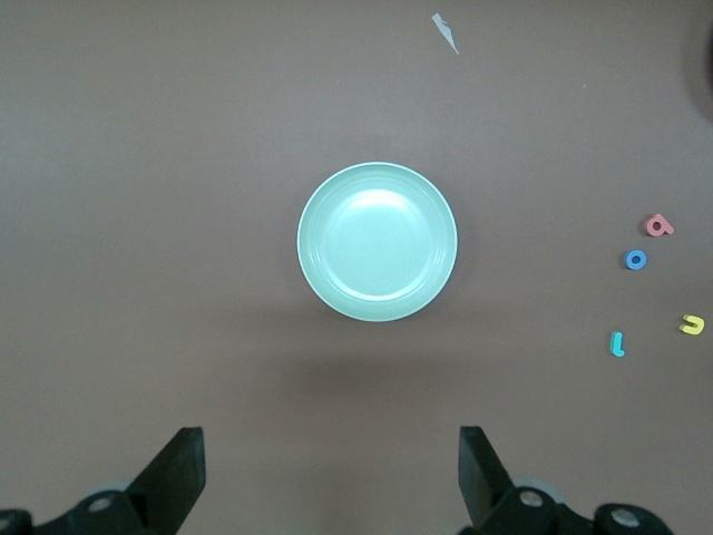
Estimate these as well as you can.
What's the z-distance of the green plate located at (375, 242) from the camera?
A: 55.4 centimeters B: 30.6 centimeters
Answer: A
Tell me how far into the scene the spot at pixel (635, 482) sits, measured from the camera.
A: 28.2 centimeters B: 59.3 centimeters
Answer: B
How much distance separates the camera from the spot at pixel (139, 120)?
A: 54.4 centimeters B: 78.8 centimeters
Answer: A
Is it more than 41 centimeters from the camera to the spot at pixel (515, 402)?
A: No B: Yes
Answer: B
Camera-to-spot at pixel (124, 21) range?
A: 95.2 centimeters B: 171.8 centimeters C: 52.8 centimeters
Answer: C
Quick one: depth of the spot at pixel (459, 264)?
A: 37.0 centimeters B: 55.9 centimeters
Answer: B
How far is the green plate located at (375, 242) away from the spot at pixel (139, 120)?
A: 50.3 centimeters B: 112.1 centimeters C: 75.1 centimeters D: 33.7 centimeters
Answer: D
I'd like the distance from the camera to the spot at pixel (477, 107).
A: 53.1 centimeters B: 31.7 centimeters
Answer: A
